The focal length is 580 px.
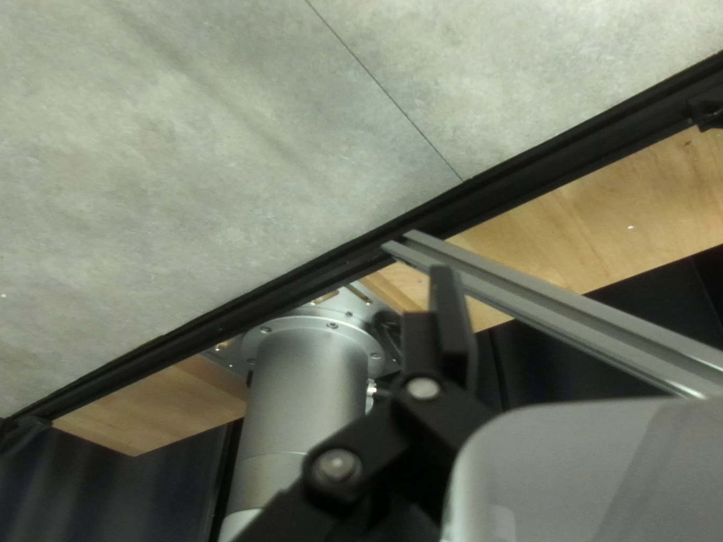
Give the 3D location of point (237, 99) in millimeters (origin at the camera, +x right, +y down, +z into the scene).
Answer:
(-66, -91, 308)

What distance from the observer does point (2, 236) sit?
15.94 inches

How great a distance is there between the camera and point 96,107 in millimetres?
318

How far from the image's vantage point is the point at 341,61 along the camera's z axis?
0.287 metres

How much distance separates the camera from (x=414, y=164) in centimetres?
33.3

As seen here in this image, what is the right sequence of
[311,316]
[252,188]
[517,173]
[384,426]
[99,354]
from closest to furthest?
[384,426]
[517,173]
[252,188]
[311,316]
[99,354]

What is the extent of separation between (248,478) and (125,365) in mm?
180

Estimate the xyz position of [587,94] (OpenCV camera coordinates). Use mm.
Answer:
(114, -89, 290)

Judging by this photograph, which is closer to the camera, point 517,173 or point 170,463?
point 517,173

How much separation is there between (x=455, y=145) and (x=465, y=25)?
2.71 inches

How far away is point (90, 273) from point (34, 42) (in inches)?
7.32

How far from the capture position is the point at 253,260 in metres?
0.408

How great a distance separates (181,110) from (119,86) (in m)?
0.033

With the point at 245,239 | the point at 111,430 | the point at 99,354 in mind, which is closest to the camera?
the point at 245,239

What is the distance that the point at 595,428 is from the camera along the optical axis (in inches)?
3.09

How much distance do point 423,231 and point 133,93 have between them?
0.584 ft

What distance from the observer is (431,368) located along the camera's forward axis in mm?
117

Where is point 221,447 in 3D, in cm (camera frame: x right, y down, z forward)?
(-23.3, 29.4, 95.6)

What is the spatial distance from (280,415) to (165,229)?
156 mm

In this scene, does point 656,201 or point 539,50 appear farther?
point 656,201

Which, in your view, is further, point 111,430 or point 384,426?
point 111,430

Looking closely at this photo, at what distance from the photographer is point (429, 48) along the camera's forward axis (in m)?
0.278

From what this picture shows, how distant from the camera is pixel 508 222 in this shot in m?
0.369
